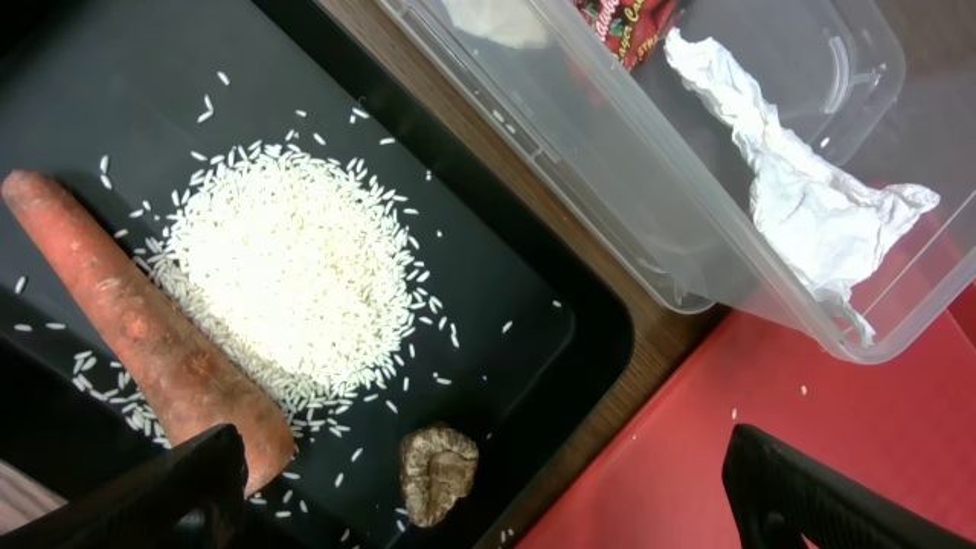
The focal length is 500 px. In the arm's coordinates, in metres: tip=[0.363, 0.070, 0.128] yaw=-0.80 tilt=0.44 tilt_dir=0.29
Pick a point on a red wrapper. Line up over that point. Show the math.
Red wrapper: at (626, 23)
Where the gripper would land: (423, 328)
Error right in the image ~ 0.085 m
Error up in the image ~ 0.135 m
Image right, in the arm's axes = (cos(yaw), sin(yaw)) = (cos(-0.80), sin(-0.80)) = (0.697, -0.717)
Image up, in the arm's axes = (-sin(yaw), cos(yaw)) = (0.717, 0.697)
Move = error right * image right + error up * image up = 0.085 * (0.697, -0.717) + 0.135 * (0.717, 0.697) = (0.156, 0.033) m
New position = tip + move = (0.363, 0.070) + (0.156, 0.033) = (0.519, 0.103) m
Distance to move = sqrt(0.156**2 + 0.033**2) = 0.159 m
Lined up before moving (within 0.02 m)? 0.159 >= 0.02, so no
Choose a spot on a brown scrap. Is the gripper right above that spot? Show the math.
Brown scrap: at (438, 473)
Where the gripper would land: (423, 328)
Error right in the image ~ 0.004 m
Error up in the image ~ -0.060 m
Image right, in the arm's axes = (cos(yaw), sin(yaw)) = (cos(-0.80), sin(-0.80)) = (0.697, -0.717)
Image up, in the arm's axes = (-sin(yaw), cos(yaw)) = (0.717, 0.697)
Move = error right * image right + error up * image up = 0.004 * (0.697, -0.717) + (-0.060) * (0.717, 0.697) = (-0.040, -0.045) m
New position = tip + move = (0.363, 0.070) + (-0.040, -0.045) = (0.323, 0.025) m
Distance to move = sqrt((-0.040)**2 + (-0.045)**2) = 0.060 m
Lined up (within 0.02 m)? 0.060 >= 0.02, so no
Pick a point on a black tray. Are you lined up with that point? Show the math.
Black tray: at (504, 319)
Where the gripper would land: (423, 328)
Error right in the image ~ 0.038 m
Error up in the image ~ 0.003 m
Image right, in the arm's axes = (cos(yaw), sin(yaw)) = (cos(-0.80), sin(-0.80)) = (0.697, -0.717)
Image up, in the arm's axes = (-sin(yaw), cos(yaw)) = (0.717, 0.697)
Move = error right * image right + error up * image up = 0.038 * (0.697, -0.717) + 0.003 * (0.717, 0.697) = (0.029, -0.025) m
New position = tip + move = (0.363, 0.070) + (0.029, -0.025) = (0.392, 0.045) m
Distance to move = sqrt(0.029**2 + (-0.025)**2) = 0.038 m
Lined up (within 0.02 m)? 0.038 >= 0.02, so no
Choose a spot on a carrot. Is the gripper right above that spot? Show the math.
Carrot: at (145, 330)
Where the gripper would land: (423, 328)
Error right in the image ~ -0.105 m
Error up in the image ~ 0.006 m
Image right, in the arm's axes = (cos(yaw), sin(yaw)) = (cos(-0.80), sin(-0.80)) = (0.697, -0.717)
Image up, in the arm's axes = (-sin(yaw), cos(yaw)) = (0.717, 0.697)
Move = error right * image right + error up * image up = -0.105 * (0.697, -0.717) + 0.006 * (0.717, 0.697) = (-0.069, 0.079) m
New position = tip + move = (0.363, 0.070) + (-0.069, 0.079) = (0.294, 0.149) m
Distance to move = sqrt((-0.069)**2 + 0.079**2) = 0.105 m
Lined up (within 0.02 m)? 0.105 >= 0.02, so no
